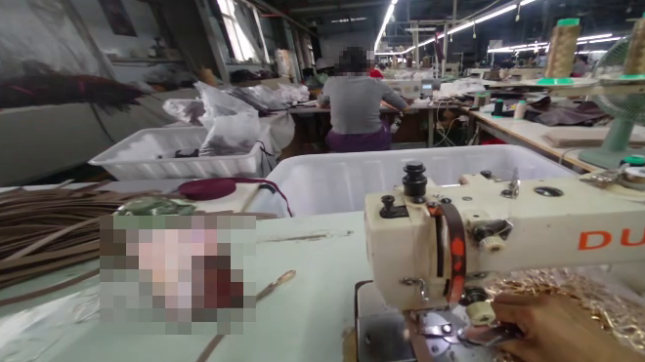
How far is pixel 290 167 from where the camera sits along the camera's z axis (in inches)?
46.30

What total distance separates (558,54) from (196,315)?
0.696m

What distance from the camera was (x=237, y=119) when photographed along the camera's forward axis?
1718mm

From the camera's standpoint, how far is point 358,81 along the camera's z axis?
163.7 centimetres

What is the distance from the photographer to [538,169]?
0.922 m

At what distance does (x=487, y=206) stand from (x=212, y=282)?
321 mm

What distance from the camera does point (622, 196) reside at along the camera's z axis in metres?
0.184

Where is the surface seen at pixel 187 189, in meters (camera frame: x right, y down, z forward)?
(-0.350, 0.026, 0.948)

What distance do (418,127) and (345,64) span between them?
94.1 cm

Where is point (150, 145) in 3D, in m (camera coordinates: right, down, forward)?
(-0.863, -0.262, 1.864)

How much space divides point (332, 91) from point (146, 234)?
5.339 ft

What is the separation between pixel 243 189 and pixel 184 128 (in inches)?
48.26

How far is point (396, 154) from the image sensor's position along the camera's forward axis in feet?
3.850

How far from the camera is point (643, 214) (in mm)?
171

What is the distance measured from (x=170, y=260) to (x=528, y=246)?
343 mm

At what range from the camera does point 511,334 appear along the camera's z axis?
25.3cm

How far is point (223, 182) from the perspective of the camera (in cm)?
97.6

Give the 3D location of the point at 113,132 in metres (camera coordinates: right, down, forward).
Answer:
(-1.898, -0.636, 3.444)
